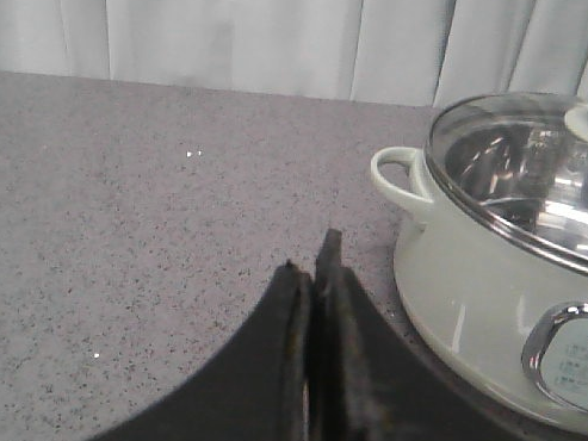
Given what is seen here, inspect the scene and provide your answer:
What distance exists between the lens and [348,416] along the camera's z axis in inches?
2.69

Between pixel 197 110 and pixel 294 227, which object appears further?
pixel 197 110

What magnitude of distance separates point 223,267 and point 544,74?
52.5 cm

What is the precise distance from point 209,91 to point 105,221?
303mm

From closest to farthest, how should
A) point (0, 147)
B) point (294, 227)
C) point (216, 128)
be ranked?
point (294, 227), point (0, 147), point (216, 128)

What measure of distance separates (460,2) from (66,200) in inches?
19.59

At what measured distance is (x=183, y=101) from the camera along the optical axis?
742 millimetres

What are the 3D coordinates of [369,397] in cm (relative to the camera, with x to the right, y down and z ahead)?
(0.9, 2.0, 6.8)

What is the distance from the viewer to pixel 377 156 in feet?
1.331

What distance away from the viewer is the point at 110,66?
0.763 m

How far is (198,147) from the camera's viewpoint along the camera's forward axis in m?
0.649

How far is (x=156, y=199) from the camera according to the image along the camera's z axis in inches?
22.09

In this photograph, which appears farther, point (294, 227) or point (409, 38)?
point (409, 38)

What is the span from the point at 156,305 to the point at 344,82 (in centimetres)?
43.5

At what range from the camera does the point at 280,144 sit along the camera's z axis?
66.7cm

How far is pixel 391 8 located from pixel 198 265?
414 mm

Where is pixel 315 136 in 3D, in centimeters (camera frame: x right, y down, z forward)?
(2.5, -10.0, 68.9)

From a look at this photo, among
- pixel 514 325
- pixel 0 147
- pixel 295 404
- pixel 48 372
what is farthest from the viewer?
pixel 0 147

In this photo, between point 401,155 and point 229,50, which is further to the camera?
point 229,50

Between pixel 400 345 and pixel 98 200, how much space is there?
1.672ft

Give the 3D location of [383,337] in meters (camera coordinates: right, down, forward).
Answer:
(0.013, 0.017, 0.087)

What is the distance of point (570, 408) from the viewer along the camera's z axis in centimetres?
33.4

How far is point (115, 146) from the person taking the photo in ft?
2.098
